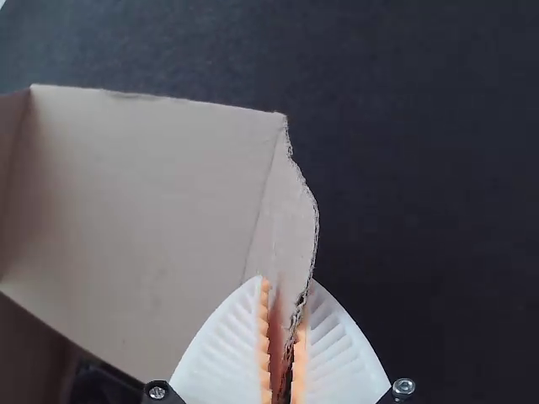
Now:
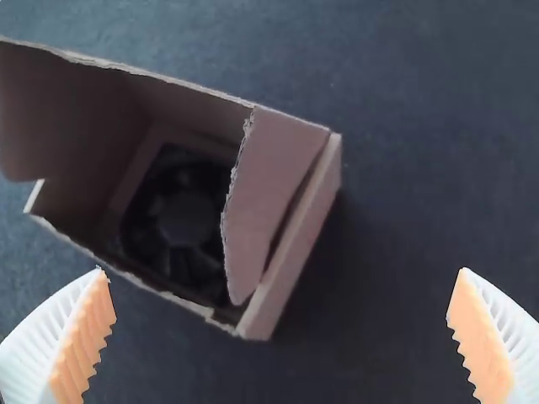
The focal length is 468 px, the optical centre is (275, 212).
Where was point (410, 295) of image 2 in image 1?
out of view
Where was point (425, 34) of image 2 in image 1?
[384, 121]
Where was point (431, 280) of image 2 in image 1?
out of view
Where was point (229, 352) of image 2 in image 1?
out of view
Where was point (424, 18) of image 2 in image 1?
[381, 91]
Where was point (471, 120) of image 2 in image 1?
[460, 249]
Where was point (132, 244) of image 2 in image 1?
out of view
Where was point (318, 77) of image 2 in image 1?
hidden
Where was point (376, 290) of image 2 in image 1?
out of view
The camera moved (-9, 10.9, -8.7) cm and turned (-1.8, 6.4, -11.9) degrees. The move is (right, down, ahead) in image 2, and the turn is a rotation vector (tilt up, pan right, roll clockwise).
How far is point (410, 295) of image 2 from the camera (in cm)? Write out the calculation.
Same point in image 1: out of view, so can't triangulate
Depth ≈ 31.4 cm
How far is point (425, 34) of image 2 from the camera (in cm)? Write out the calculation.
Same point in image 1: (384, 121)
Lens distortion: too large to triangulate
Depth ≈ 38.4 cm
